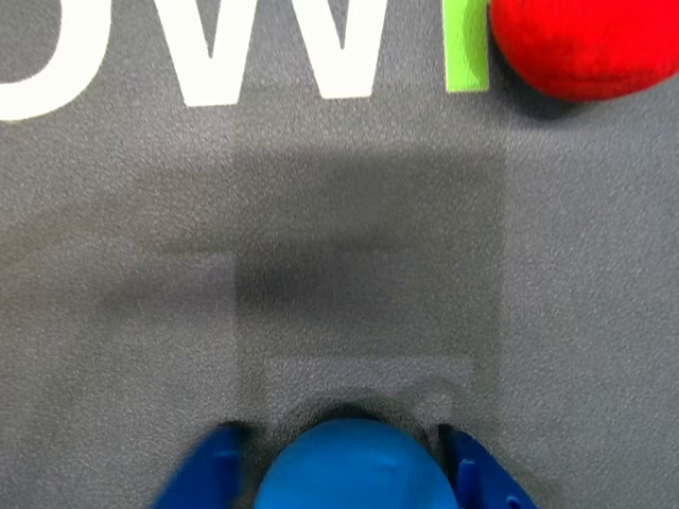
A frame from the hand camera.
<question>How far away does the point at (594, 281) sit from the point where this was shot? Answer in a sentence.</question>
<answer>The distance between the lens and the point at (594, 281) is 114 millimeters.</answer>
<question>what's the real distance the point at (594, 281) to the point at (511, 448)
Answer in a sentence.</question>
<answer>The segment joining the point at (594, 281) and the point at (511, 448) has a length of 58 millimeters.</answer>
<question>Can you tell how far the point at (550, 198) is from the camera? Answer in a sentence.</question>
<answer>From the lens, the point at (550, 198) is about 112 millimeters away.</answer>
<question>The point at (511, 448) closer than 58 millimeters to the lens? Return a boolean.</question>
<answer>false</answer>
